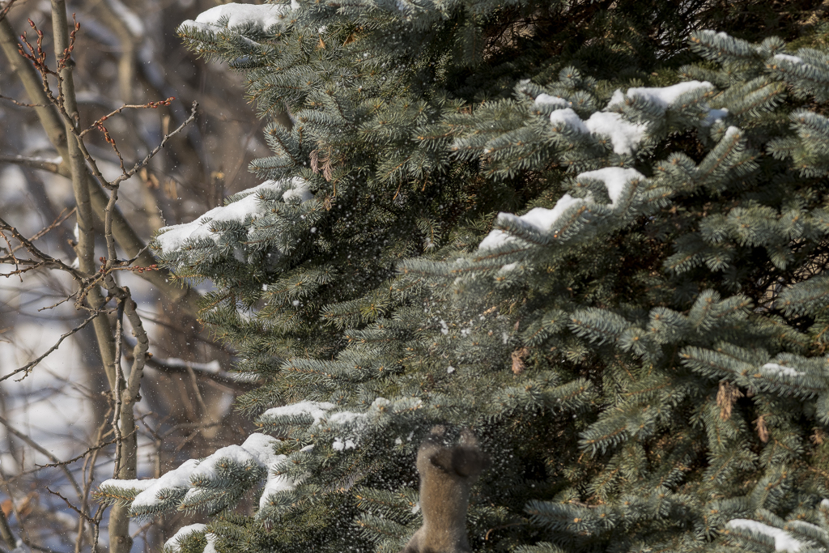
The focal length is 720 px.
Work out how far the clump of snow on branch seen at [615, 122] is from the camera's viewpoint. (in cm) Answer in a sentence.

From the viewpoint of this photo, the clump of snow on branch seen at [615, 122] is 81.9 cm away.

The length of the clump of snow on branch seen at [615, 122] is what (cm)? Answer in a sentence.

The physical length of the clump of snow on branch seen at [615, 122] comes to roughly 20.1 cm.

